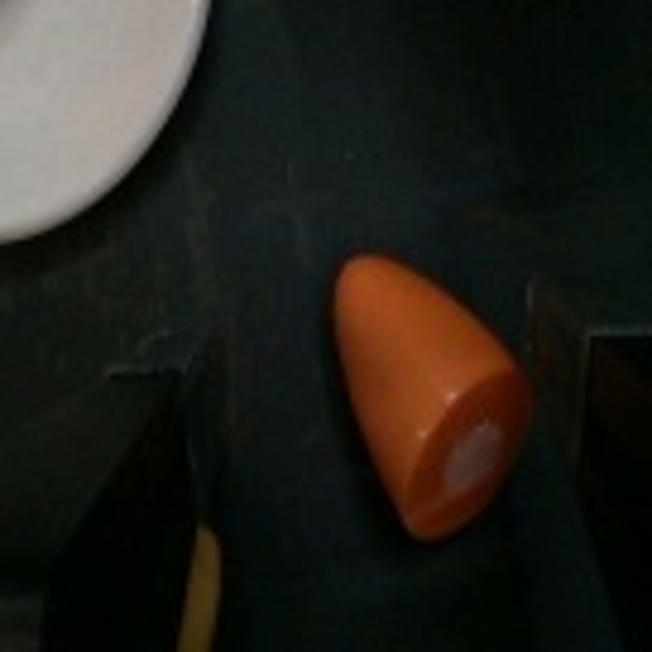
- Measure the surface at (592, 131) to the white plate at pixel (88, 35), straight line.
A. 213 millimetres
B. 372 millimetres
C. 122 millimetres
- C
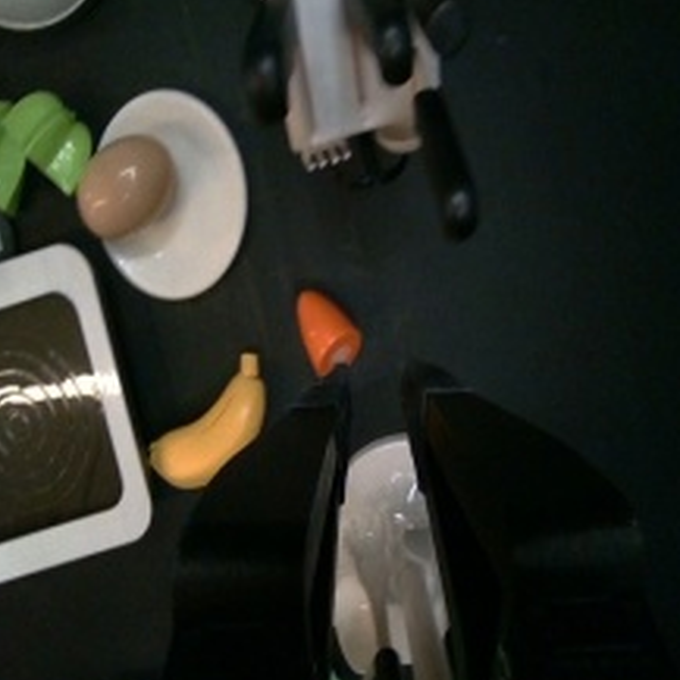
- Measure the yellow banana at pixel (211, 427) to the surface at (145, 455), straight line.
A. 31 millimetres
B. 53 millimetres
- B
